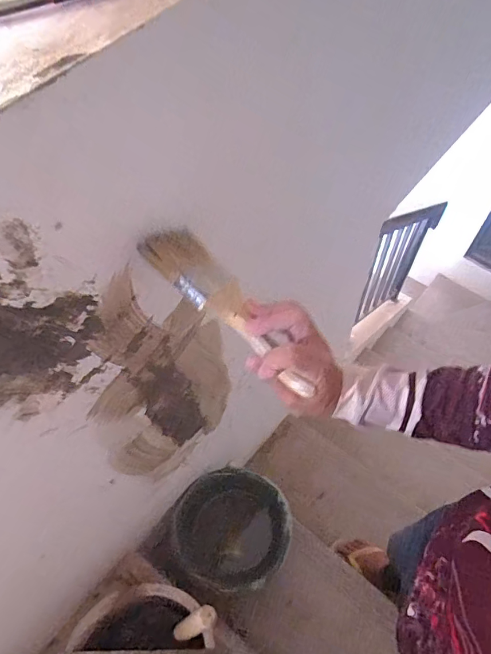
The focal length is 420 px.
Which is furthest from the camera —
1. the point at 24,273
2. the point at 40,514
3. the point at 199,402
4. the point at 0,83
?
the point at 40,514

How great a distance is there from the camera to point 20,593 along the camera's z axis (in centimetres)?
82.5

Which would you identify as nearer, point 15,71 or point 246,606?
point 15,71

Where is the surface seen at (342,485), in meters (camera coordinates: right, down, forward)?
(0.312, 0.511, 1.279)

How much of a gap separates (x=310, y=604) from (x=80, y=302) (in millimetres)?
985

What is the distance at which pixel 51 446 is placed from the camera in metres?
0.941

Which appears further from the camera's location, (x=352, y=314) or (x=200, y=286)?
(x=352, y=314)

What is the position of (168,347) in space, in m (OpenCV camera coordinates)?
(-0.099, 0.032, 0.575)

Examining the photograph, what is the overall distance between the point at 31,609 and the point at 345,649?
0.709 meters

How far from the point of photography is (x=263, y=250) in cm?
175.3

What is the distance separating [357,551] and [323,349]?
1074 mm

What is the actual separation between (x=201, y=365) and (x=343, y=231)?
3.668ft

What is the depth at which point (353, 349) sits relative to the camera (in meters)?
1.982

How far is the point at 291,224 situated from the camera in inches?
64.06

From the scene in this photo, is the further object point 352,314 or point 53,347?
point 352,314

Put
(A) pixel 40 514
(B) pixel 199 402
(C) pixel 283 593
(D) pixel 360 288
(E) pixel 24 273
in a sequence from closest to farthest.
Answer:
1. (E) pixel 24 273
2. (B) pixel 199 402
3. (A) pixel 40 514
4. (C) pixel 283 593
5. (D) pixel 360 288

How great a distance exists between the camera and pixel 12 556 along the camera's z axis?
83.4 centimetres

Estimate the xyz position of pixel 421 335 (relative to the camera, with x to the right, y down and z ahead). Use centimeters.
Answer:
(91.5, 5.8, 211.7)

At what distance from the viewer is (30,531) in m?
0.879

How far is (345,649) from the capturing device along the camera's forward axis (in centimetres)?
94.5

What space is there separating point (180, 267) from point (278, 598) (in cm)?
95.6

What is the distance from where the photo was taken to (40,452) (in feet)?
3.011

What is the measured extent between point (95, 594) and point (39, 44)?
3.216ft
